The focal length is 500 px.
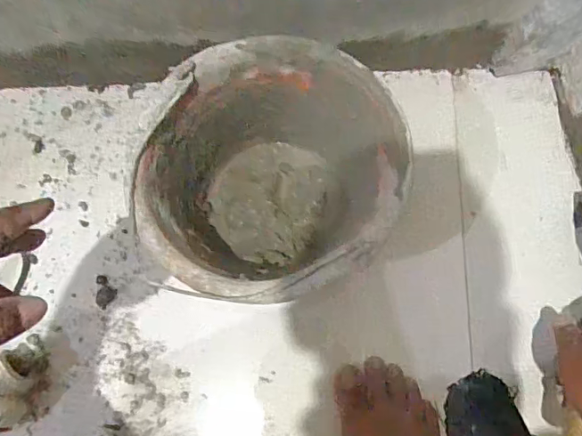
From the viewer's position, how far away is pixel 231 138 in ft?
1.889

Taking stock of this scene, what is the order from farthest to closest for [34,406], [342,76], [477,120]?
[477,120]
[34,406]
[342,76]

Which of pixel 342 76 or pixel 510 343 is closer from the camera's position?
pixel 342 76

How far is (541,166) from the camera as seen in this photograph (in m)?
0.614

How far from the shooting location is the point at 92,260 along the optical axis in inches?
23.35

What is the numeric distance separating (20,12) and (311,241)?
0.386m

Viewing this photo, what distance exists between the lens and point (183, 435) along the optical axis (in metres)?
0.555

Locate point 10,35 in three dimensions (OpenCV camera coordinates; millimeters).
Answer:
(-304, -198, 546)

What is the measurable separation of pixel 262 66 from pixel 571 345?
0.395m

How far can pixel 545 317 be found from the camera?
57.5 cm

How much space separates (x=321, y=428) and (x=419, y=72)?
445 millimetres

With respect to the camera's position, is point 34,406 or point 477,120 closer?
point 34,406

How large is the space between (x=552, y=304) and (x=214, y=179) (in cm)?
41.5

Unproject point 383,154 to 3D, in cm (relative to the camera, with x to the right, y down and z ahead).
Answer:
(9.0, -6.2, 48.8)

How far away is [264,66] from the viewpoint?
19.24 inches

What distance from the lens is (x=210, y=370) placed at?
0.571 m

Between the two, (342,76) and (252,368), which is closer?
(342,76)

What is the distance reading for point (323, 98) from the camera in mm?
519

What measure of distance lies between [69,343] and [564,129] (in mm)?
638

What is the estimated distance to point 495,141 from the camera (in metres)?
0.624

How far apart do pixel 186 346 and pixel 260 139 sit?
25.2 cm

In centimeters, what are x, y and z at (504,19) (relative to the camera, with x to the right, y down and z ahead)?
(23.2, -21.7, 54.9)

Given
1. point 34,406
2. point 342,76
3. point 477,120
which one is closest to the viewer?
point 342,76
